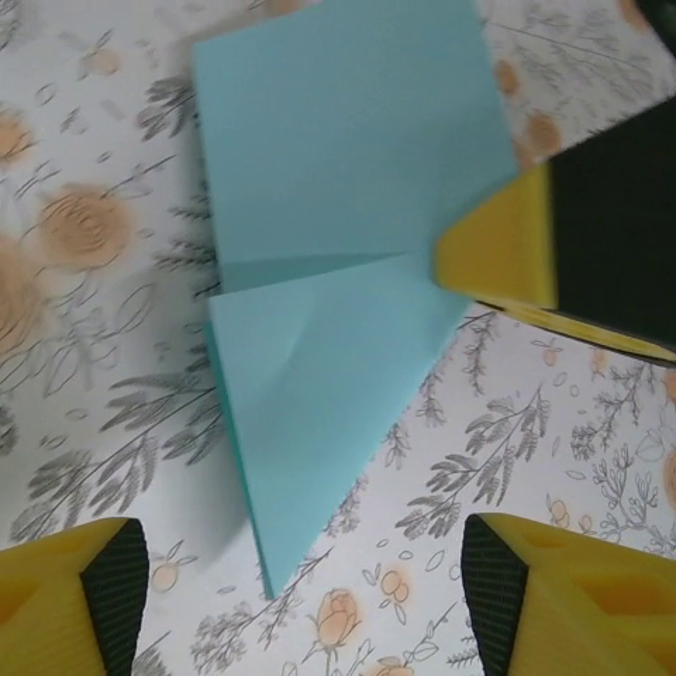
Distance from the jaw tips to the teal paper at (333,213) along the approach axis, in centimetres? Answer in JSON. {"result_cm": 10.3}
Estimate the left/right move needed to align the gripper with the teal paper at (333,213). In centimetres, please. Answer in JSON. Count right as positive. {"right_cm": 1.0}
